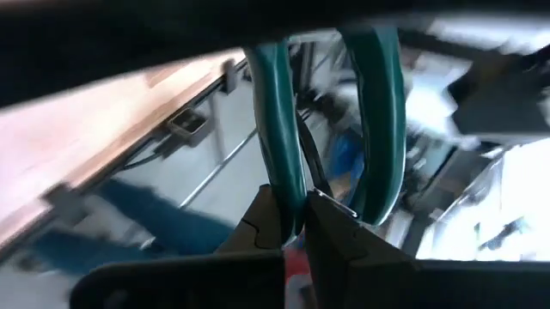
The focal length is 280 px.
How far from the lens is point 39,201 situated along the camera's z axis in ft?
0.92

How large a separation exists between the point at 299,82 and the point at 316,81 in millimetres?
106

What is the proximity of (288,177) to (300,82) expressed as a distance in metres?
0.71

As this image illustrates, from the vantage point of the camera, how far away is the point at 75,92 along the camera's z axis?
0.884 ft

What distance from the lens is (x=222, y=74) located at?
0.47 metres

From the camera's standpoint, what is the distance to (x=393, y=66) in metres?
0.08

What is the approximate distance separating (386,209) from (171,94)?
35.4 cm

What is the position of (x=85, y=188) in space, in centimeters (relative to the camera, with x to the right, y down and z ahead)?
(-22.1, 3.6, 31.9)

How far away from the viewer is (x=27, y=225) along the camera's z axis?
278mm

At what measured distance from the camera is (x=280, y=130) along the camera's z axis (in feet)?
0.27

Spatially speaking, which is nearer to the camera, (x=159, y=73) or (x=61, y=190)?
(x=61, y=190)

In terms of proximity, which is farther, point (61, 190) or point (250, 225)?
point (61, 190)

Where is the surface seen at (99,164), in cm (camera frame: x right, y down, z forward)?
(-20.8, 0.8, 32.3)

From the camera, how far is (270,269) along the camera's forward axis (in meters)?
0.04

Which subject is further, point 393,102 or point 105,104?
point 105,104

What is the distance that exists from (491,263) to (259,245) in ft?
0.14

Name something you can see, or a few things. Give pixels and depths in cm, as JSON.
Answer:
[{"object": "shears", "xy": [282, 185], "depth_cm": 9.1}]

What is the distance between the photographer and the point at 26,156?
0.25 meters
